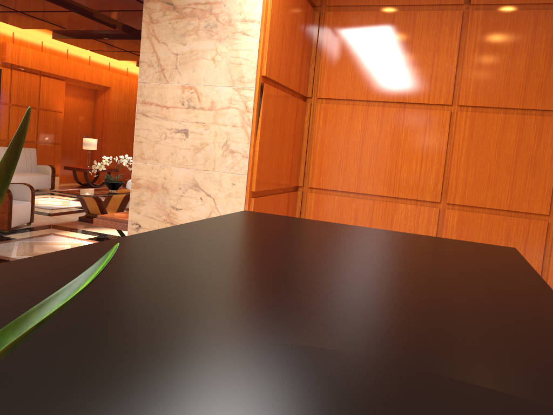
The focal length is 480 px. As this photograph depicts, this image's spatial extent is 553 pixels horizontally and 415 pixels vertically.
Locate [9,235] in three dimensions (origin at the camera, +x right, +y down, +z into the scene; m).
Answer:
(-3.40, 0.61, 6.10)

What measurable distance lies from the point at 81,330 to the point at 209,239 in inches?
24.8

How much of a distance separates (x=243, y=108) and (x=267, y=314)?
2.71m

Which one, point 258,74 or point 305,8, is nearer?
point 258,74

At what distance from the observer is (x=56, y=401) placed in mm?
415

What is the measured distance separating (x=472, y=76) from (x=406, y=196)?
3.60 feet

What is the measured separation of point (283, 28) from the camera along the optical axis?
351 centimetres

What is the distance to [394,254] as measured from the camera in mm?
1226

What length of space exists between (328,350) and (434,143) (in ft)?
11.9

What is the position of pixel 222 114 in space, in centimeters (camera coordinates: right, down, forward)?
(-38, -52, 334)

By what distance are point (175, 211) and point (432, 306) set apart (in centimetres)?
287

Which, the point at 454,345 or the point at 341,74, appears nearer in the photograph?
the point at 454,345

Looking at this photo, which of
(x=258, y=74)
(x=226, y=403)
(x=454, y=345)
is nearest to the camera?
(x=226, y=403)

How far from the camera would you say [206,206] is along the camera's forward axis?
3416 mm

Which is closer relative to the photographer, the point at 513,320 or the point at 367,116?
the point at 513,320

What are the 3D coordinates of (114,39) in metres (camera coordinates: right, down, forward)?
(-3.20, -2.95, 9.46)

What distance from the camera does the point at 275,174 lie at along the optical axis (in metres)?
3.71

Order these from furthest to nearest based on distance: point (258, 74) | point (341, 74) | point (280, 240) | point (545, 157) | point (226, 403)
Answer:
point (341, 74) > point (545, 157) > point (258, 74) > point (280, 240) > point (226, 403)

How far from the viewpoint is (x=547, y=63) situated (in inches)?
144

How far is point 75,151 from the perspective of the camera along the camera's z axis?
1314cm

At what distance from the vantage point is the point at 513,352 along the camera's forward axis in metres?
0.63

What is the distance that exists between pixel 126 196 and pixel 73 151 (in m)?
6.00

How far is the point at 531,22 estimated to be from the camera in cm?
368
